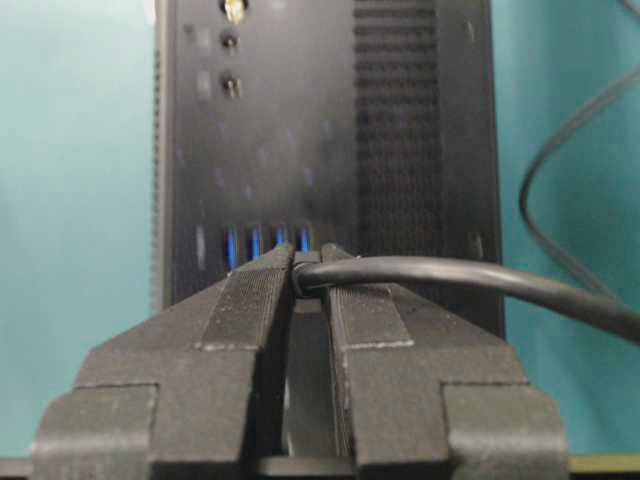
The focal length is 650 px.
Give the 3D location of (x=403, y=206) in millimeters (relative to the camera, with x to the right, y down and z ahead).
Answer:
(32, -16, 237)

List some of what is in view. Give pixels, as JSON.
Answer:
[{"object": "black cable", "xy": [470, 278]}, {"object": "blue ports", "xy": [256, 242]}, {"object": "USB", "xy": [306, 271]}]

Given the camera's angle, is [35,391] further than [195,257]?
Yes

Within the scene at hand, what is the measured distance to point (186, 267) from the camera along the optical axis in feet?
0.745

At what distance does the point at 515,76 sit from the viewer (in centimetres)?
44.5

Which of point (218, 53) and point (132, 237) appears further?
point (132, 237)

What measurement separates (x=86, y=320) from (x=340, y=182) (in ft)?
0.838

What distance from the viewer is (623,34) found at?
448 mm

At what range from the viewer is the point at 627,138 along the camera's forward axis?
438mm

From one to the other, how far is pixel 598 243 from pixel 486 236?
230 millimetres

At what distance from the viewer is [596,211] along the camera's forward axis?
432 millimetres

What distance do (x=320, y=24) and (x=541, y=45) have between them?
0.264 meters

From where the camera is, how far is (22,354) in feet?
1.378

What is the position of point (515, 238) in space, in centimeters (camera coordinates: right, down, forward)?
(13.2, -0.8, 43.1)

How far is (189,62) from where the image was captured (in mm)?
238

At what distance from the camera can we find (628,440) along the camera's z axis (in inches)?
16.19

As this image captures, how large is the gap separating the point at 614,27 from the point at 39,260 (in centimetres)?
42.1
